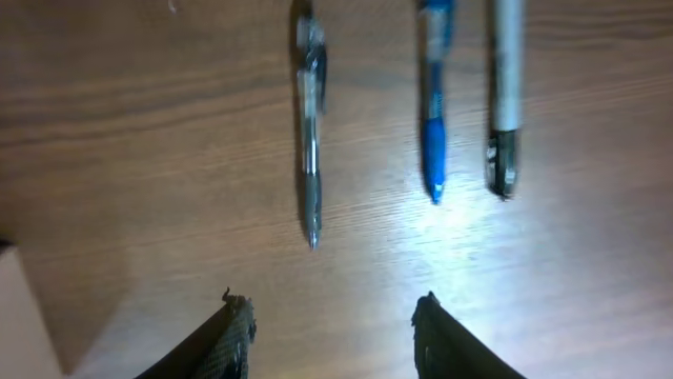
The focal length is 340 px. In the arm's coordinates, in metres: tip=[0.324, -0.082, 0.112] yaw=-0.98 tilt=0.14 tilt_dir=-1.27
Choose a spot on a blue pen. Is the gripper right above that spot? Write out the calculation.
Blue pen: pixel (433, 143)
Going straight down, the gripper lands at: (307, 158)
Gap right in the image ≈ 0.073 m
Gap up in the image ≈ 0.008 m
Image right, in the arm's axes = (cos(yaw), sin(yaw)) = (cos(-0.98), sin(-0.98)) = (0.557, -0.830)
Image up, in the arm's axes = (-sin(yaw), cos(yaw)) = (0.830, 0.557)
Move = gap right × image right + gap up × image up = 0.073 × (0.557, -0.830) + 0.008 × (0.830, 0.557) = (0.047, -0.056) m
Goal = tip + move = (0.324, -0.082) + (0.047, -0.056) = (0.371, -0.138) m
Length of the move = √(0.047² + (-0.056)²) = 0.073 m
Lined up (within 0.02 m)? 0.073 ≥ 0.02, so no
